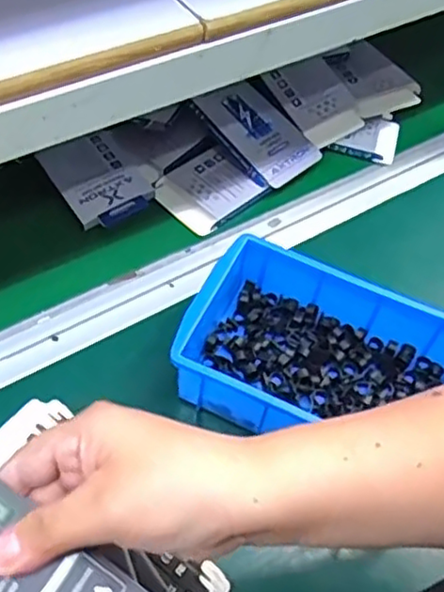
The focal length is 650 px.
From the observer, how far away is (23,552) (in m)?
0.288

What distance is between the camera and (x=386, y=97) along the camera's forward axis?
2.336ft

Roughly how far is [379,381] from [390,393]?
0.038ft

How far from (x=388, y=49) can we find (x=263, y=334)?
433 mm

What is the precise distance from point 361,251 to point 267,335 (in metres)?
0.148

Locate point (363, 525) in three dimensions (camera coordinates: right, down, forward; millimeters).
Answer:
(62, 100, 300)

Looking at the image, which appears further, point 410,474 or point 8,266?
point 8,266

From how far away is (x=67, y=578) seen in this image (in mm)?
297

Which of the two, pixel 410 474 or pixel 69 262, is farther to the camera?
pixel 69 262

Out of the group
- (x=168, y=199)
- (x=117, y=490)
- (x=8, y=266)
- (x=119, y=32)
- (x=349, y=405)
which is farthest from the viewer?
(x=168, y=199)

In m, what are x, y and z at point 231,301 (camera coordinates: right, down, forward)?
(0.008, 0.003, 0.544)

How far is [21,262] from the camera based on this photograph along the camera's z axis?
0.560 meters

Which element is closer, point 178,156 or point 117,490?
point 117,490

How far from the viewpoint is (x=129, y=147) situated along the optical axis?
0.637 meters

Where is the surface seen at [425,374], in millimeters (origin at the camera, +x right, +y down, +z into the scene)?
(161, 61, 529)

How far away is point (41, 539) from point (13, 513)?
0.083 ft

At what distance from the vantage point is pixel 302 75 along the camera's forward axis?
26.54 inches

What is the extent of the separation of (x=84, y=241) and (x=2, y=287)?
0.267 ft

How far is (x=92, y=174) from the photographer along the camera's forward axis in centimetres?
60.9

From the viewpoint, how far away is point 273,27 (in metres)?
0.435

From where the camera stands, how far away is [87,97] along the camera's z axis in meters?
0.392

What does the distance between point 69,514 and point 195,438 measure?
0.061 metres

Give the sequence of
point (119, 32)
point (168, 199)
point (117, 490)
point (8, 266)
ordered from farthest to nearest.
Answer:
point (168, 199) > point (8, 266) > point (119, 32) > point (117, 490)
